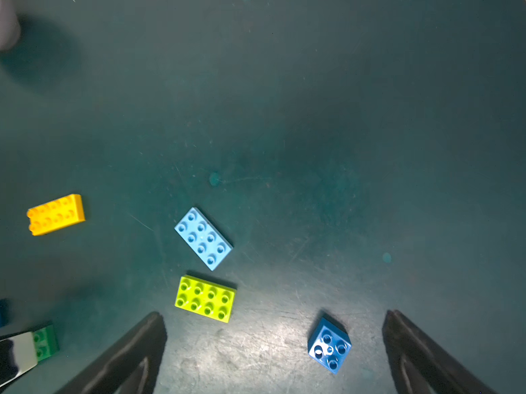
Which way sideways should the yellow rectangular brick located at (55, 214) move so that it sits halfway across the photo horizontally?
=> Right.
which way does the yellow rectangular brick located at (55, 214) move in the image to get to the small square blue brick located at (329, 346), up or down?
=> Down.
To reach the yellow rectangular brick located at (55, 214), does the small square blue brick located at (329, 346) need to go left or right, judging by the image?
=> Left.
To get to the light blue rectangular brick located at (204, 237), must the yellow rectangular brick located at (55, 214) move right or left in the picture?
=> Right.
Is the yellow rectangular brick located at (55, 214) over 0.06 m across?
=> No.
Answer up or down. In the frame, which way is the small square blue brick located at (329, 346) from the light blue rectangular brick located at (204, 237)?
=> Down.
